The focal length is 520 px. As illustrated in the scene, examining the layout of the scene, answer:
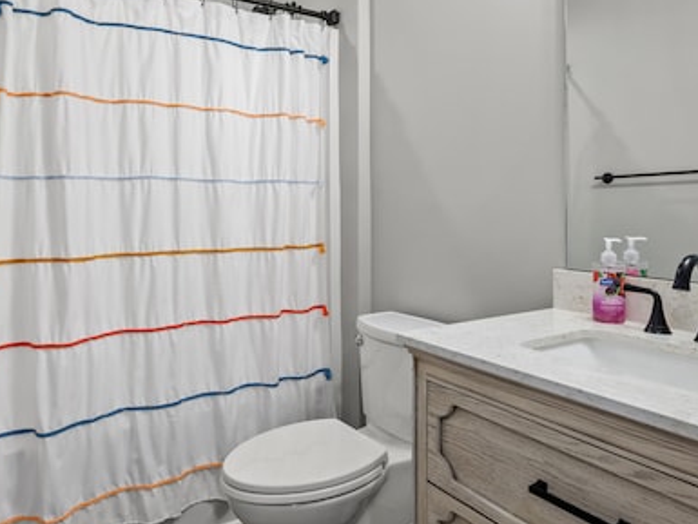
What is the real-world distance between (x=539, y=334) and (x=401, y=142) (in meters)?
1.01

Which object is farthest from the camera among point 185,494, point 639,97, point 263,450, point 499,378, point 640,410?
point 185,494

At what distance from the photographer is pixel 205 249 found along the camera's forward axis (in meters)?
1.84

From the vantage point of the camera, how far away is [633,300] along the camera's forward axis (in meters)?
1.32

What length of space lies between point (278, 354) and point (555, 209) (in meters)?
1.12

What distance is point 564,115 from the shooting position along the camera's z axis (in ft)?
4.76

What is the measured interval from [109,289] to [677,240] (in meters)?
1.58

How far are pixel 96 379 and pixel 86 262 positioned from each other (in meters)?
0.38

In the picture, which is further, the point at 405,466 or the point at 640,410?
the point at 405,466

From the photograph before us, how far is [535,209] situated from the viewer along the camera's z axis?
5.09 ft

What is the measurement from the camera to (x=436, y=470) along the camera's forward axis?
3.58ft

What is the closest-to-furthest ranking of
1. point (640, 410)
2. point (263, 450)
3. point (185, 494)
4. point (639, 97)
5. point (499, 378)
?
point (640, 410), point (499, 378), point (639, 97), point (263, 450), point (185, 494)

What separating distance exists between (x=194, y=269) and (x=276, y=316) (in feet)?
1.25

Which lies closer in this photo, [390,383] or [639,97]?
[639,97]

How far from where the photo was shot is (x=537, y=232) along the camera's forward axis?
1.55m

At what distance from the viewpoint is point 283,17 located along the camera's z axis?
6.43 ft

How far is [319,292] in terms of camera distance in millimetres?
2150

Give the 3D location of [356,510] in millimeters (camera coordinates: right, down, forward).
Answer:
(11, 682, 1510)

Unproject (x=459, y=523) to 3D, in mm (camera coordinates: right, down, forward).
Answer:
(203, 490, 1056)

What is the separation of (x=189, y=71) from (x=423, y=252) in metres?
1.06

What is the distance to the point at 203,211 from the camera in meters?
1.82

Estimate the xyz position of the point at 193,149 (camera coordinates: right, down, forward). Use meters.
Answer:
(-0.56, -0.40, 1.78)
